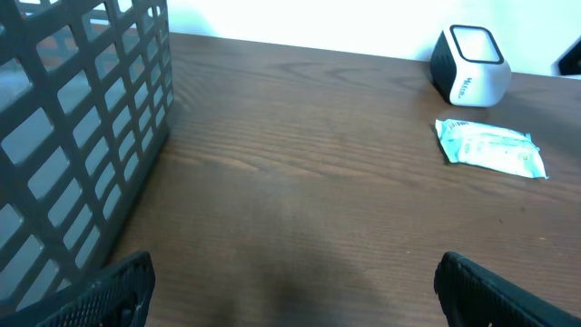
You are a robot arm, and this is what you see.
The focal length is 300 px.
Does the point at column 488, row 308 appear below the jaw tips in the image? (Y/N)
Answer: Y
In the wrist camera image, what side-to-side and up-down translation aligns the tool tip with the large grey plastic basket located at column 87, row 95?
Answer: left: 118 mm, then up: 33 mm
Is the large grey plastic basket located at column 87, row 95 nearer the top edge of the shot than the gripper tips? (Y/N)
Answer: Y
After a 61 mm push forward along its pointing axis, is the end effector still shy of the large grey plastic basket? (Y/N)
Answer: Y
